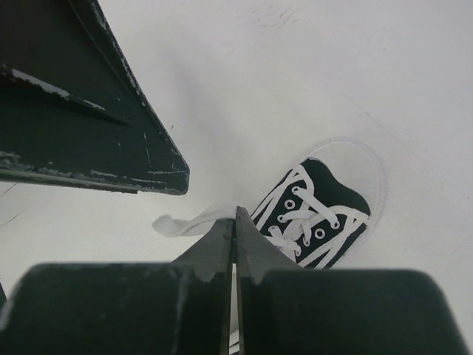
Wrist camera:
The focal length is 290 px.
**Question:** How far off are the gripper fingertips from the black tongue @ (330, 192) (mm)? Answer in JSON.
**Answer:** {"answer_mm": 133}

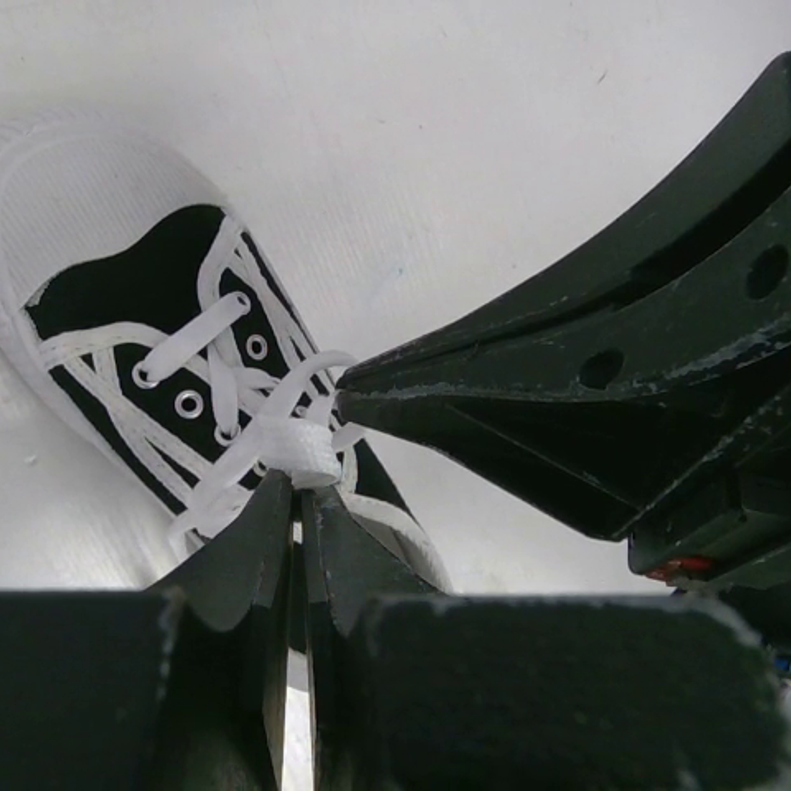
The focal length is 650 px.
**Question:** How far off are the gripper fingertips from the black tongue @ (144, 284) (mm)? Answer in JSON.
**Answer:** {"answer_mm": 91}

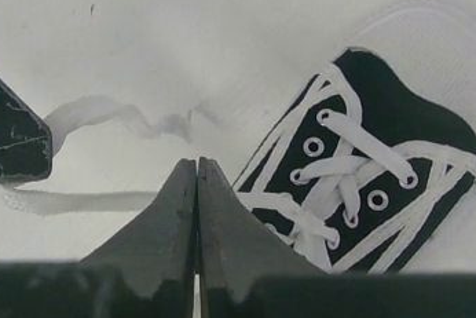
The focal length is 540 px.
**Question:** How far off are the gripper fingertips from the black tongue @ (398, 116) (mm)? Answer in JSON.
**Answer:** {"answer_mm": 123}

